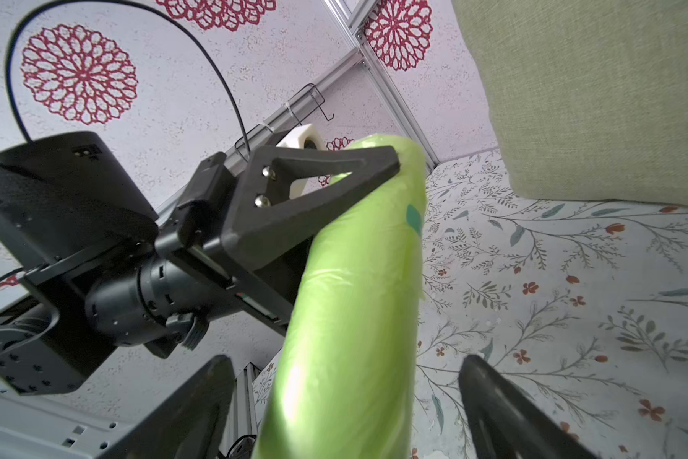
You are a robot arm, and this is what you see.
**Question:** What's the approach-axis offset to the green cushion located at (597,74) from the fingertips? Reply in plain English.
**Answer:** The green cushion located at (597,74) lies ahead of the gripper tips, along the gripper axis, by 18.8 centimetres.

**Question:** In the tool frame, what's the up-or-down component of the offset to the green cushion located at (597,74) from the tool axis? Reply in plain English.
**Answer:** The end-effector-frame vertical offset from the gripper line to the green cushion located at (597,74) comes out to 9.8 centimetres up.

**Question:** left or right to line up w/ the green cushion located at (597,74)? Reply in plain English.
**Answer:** To reach the green cushion located at (597,74), the hand has to go right.

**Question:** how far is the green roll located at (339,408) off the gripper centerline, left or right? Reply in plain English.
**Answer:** Laterally, the green roll located at (339,408) lies away from the gripper tips by 0.2 centimetres left.

